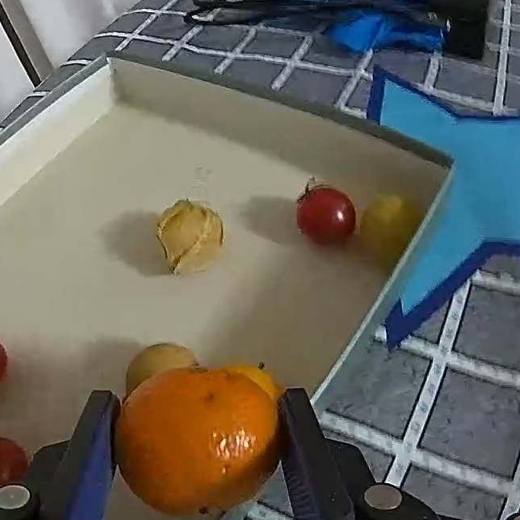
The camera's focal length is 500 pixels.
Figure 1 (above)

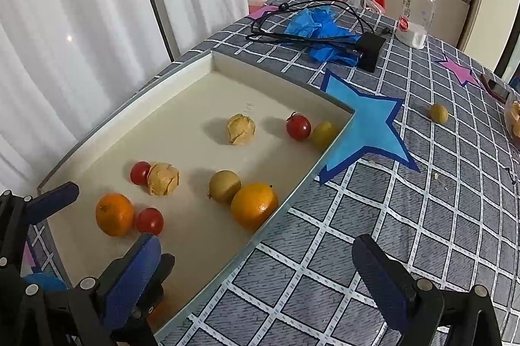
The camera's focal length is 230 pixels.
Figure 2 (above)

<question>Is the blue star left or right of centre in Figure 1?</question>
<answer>right</answer>
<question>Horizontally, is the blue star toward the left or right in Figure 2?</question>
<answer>right</answer>
